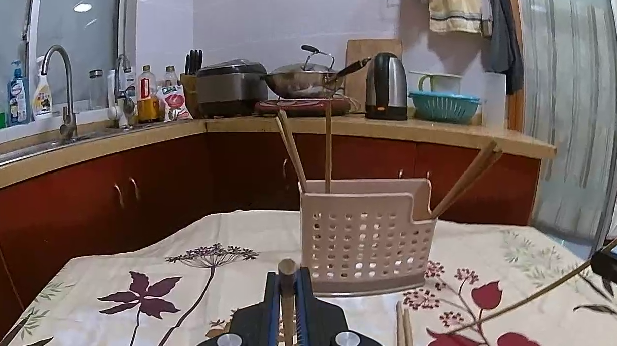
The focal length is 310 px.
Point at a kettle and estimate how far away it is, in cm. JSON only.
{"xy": [386, 80], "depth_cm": 88.6}
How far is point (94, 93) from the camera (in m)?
1.23
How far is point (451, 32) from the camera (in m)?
1.05
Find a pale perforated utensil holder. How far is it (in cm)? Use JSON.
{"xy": [366, 234], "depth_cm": 37.2}
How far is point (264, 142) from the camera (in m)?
0.99
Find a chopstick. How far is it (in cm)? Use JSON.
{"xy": [484, 159], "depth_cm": 30.3}
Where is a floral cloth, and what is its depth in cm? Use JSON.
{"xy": [87, 322], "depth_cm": 32.9}
